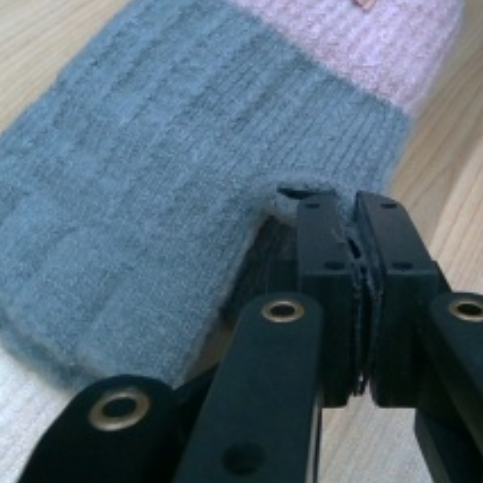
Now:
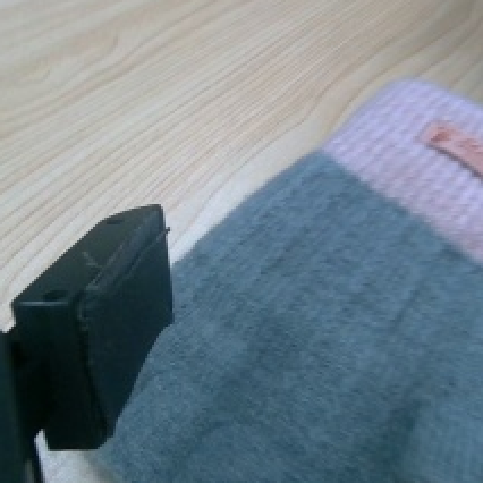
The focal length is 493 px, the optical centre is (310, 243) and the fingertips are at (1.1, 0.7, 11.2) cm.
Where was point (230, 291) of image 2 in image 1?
[83, 110]
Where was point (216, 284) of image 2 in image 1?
[72, 106]
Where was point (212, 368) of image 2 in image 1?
[67, 183]
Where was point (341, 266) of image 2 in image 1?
[188, 74]
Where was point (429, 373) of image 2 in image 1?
[273, 164]
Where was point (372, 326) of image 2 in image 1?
[214, 126]
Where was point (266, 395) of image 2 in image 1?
[109, 199]
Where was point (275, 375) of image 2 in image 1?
[118, 180]
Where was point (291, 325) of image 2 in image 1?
[134, 132]
